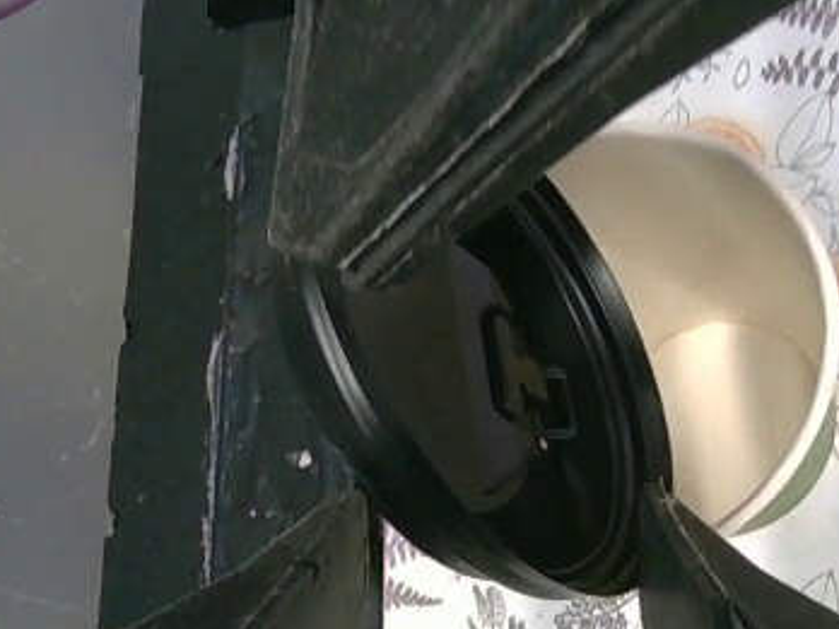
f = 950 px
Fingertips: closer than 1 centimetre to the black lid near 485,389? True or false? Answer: False.
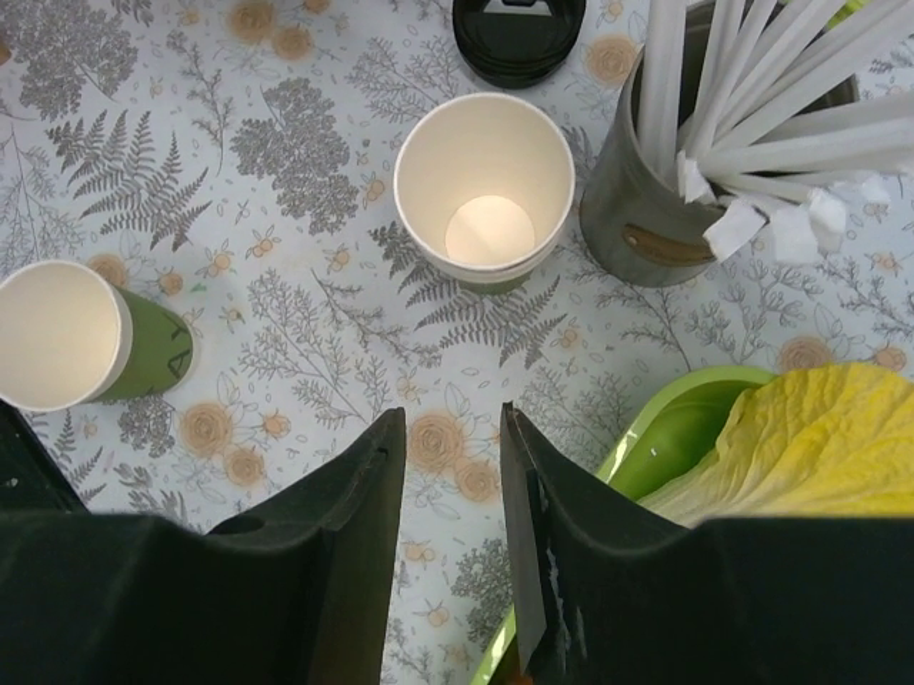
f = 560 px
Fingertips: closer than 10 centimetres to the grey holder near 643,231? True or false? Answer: False.
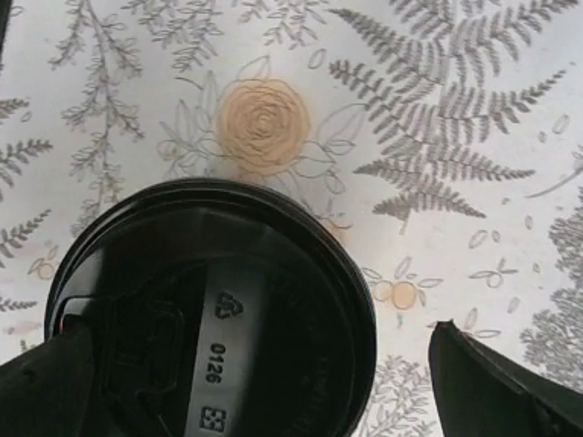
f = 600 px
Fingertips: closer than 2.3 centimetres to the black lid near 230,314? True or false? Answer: True.
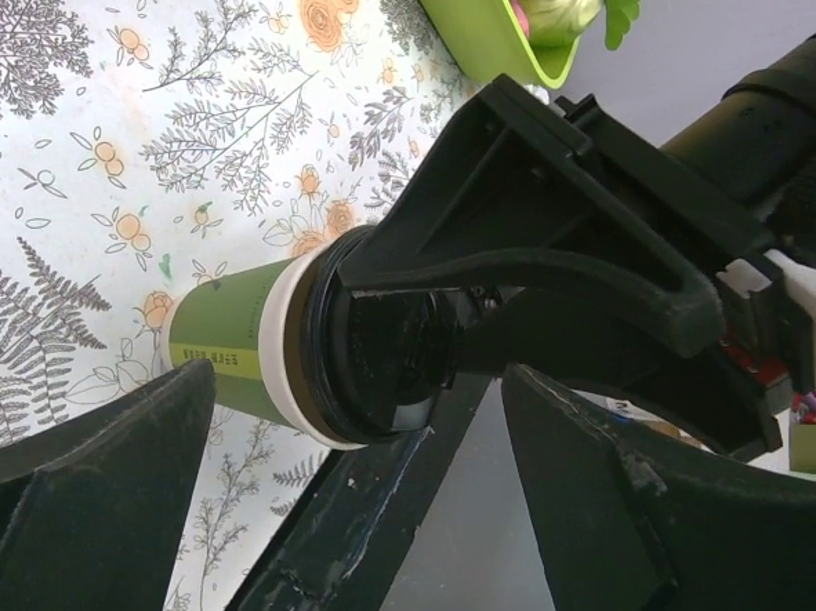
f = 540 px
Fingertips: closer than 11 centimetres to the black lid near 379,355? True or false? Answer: True.
